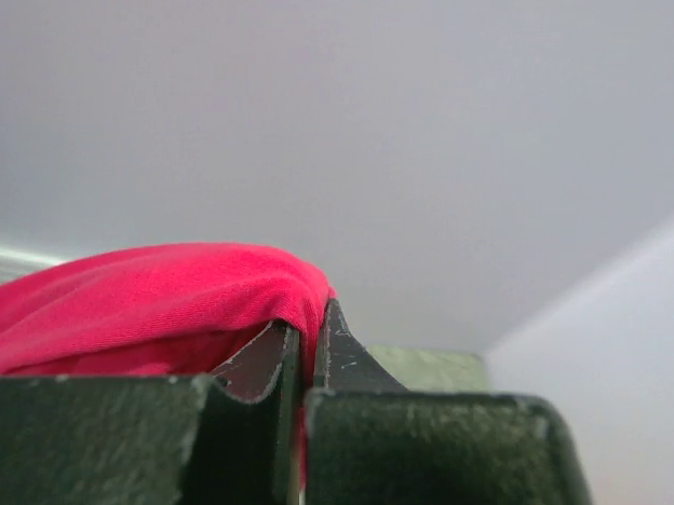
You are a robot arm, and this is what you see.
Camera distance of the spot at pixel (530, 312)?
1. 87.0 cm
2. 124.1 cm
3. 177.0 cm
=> 1.
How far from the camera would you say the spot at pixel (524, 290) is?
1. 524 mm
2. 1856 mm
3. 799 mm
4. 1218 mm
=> 3.
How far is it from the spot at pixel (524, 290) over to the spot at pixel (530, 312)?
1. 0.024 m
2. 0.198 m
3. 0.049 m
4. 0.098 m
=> 4.
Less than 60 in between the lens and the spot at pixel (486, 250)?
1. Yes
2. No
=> 1.
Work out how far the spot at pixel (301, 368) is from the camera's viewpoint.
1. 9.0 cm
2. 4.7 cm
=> 1.
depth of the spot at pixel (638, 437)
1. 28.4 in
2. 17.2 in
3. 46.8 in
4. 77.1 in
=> 1.
